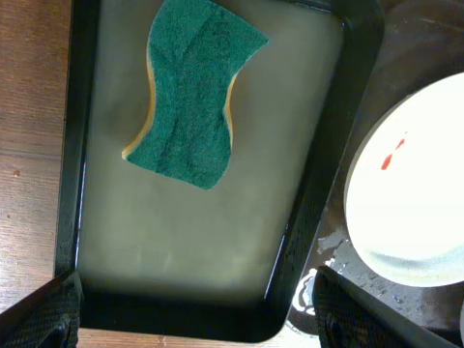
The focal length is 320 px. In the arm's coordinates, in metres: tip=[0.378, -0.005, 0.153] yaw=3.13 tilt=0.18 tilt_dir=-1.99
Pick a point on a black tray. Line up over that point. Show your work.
Black tray: pixel (112, 312)
Where the gripper would land: (185, 168)
Error right in the picture ≈ -0.062 m
Error up in the picture ≈ -0.129 m
Picture right, in the arm's axes = (cos(yaw), sin(yaw)) = (cos(3.13), sin(3.13)) = (-1.000, 0.012)
Picture up, in the arm's axes = (-sin(yaw), cos(yaw)) = (-0.012, -1.000)
Move = error right × picture right + error up × picture up = -0.062 × (-1.000, 0.012) + (-0.129) × (-0.012, -1.000) = (0.064, 0.128) m
Target = tip + move = (0.378, -0.005) + (0.064, 0.128) = (0.442, 0.123) m
Length of the move = √(0.064² + 0.128²) = 0.143 m
Lined up to begin with (within 0.02 m)? 0.143 ≥ 0.02, so no
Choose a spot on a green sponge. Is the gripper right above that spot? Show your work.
Green sponge: pixel (204, 42)
Where the gripper would land: (185, 168)
Error right in the picture ≈ 0.012 m
Error up in the picture ≈ 0.084 m
Picture right, in the arm's axes = (cos(yaw), sin(yaw)) = (cos(3.13), sin(3.13)) = (-1.000, 0.012)
Picture up, in the arm's axes = (-sin(yaw), cos(yaw)) = (-0.012, -1.000)
Move = error right × picture right + error up × picture up = 0.012 × (-1.000, 0.012) + 0.084 × (-0.012, -1.000) = (-0.013, -0.084) m
Target = tip + move = (0.378, -0.005) + (-0.013, -0.084) = (0.365, -0.089) m
Length of the move = √((-0.013)² + (-0.084)²) = 0.085 m
Lined up (within 0.02 m)? 0.085 ≥ 0.02, so no
